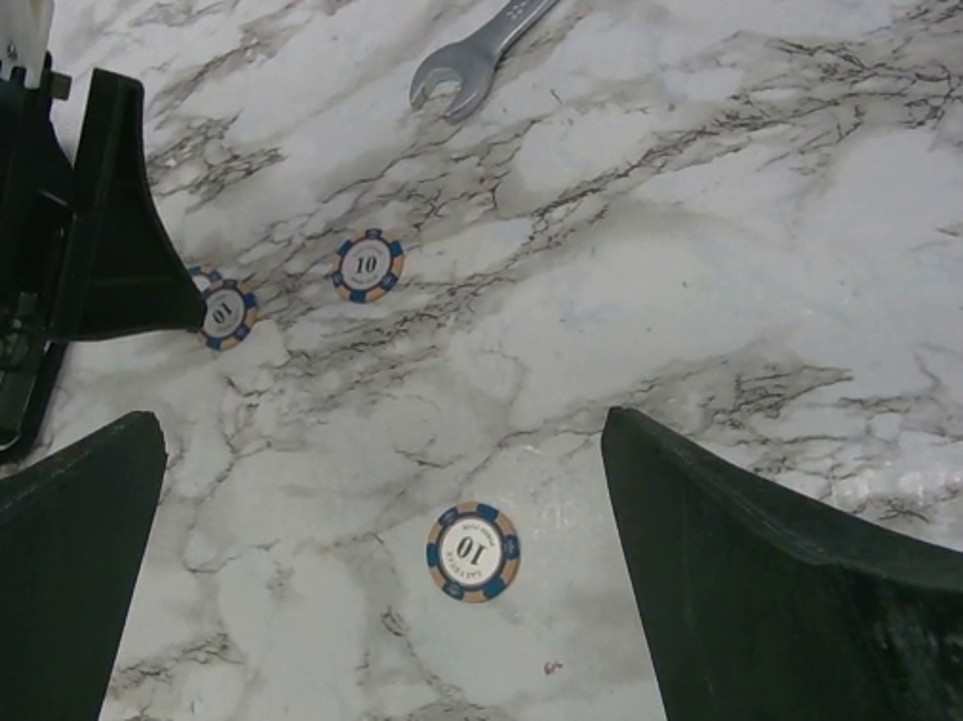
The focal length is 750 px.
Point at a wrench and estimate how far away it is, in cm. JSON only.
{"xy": [469, 61], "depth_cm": 39.0}
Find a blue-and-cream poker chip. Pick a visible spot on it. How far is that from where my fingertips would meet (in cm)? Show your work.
Where the fingertips would meet: pixel (381, 430), depth ≈ 14.9 cm
Blue-and-cream poker chip: pixel (472, 554), depth ≈ 30.8 cm
Forward = object depth - fingertip depth = 30.8 - 14.9 = 15.9 cm
Right of the fingertips ≈ 3.1 cm
Down from the fingertips ≈ 7.3 cm
Total distance = sqrt(forward^2 + right^2 + down^2) = sqrt(15.9^2 + 3.1^2 + 7.3^2) = 17.8 cm
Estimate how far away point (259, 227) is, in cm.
42.4
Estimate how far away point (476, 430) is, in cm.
32.8
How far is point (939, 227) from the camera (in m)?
0.275
